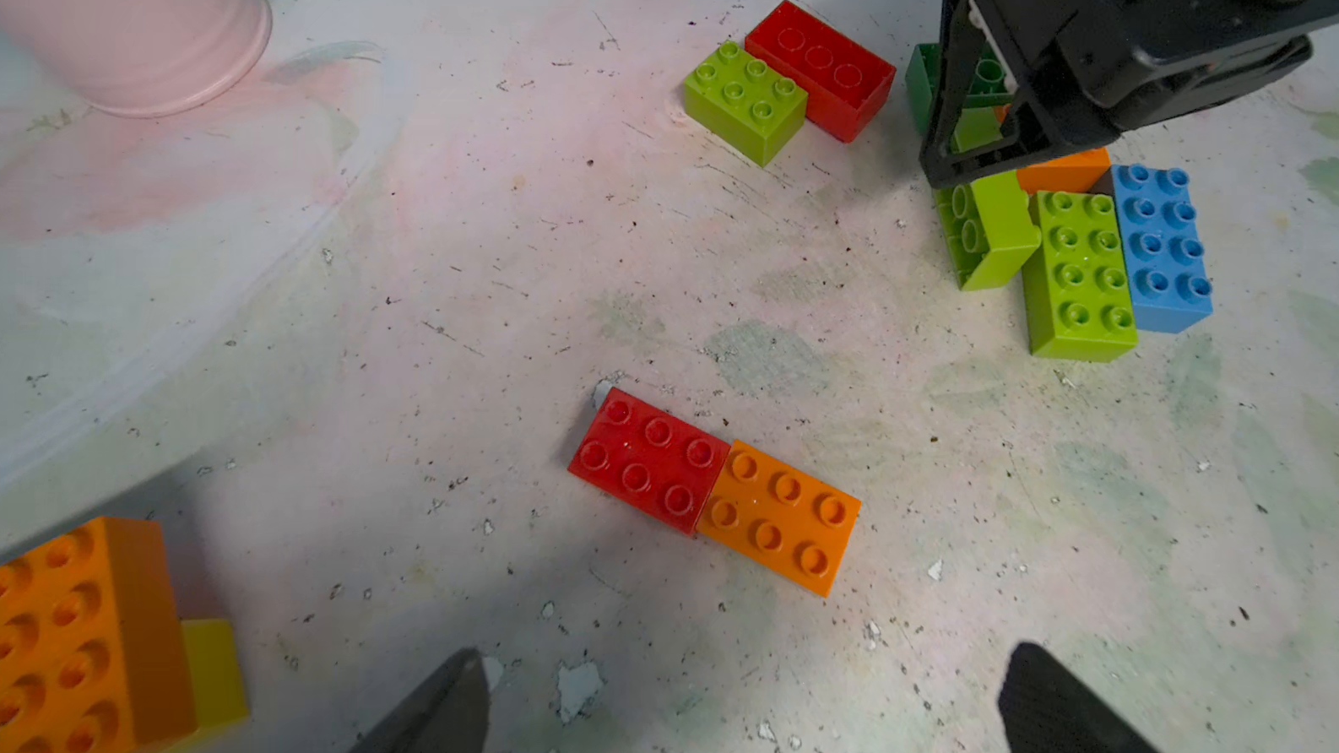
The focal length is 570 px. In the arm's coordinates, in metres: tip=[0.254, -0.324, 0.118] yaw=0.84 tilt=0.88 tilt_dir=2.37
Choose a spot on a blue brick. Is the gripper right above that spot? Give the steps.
Blue brick: pixel (1164, 245)
Where the gripper would land: (731, 624)
Offset right in the image: about 0.171 m
Offset up in the image: about 0.127 m
Image right, in the arm's axes = (cos(yaw), sin(yaw)) = (cos(0.84), sin(0.84)) = (0.667, 0.745)
Image up, in the arm's axes = (-sin(yaw), cos(yaw)) = (-0.745, 0.667)
Move = offset right * image right + offset up * image up = 0.171 * (0.667, 0.745) + 0.127 * (-0.745, 0.667) = (0.019, 0.212) m
Goal = tip + move = (0.254, -0.324) + (0.019, 0.212) = (0.273, -0.112) m
Distance to move = sqrt(0.019^2 + 0.212^2) = 0.213 m
Lined up (within 0.02 m)? 0.213 >= 0.02, so no
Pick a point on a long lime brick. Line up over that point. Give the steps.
Long lime brick: pixel (1081, 272)
Where the gripper would land: (731, 624)
Offset right in the image: about 0.132 m
Offset up in the image: about 0.113 m
Image right, in the arm's axes = (cos(yaw), sin(yaw)) = (cos(0.84), sin(0.84)) = (0.667, 0.745)
Image up, in the arm's axes = (-sin(yaw), cos(yaw)) = (-0.745, 0.667)
Move = offset right * image right + offset up * image up = 0.132 * (0.667, 0.745) + 0.113 * (-0.745, 0.667) = (0.004, 0.174) m
Goal = tip + move = (0.254, -0.324) + (0.004, 0.174) = (0.258, -0.150) m
Distance to move = sqrt(0.004^2 + 0.174^2) = 0.174 m
Lined up before moving (within 0.02 m)? 0.174 >= 0.02, so no
